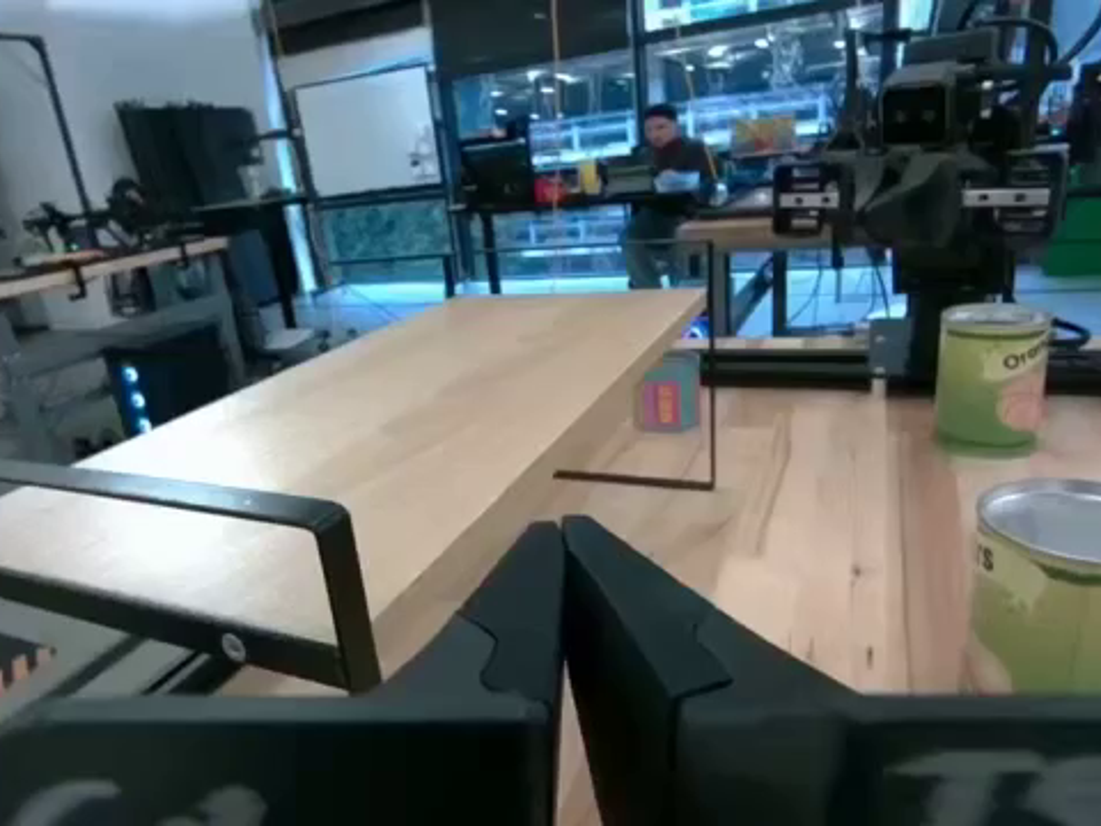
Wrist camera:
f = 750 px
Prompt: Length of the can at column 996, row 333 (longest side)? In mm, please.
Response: ~107 mm

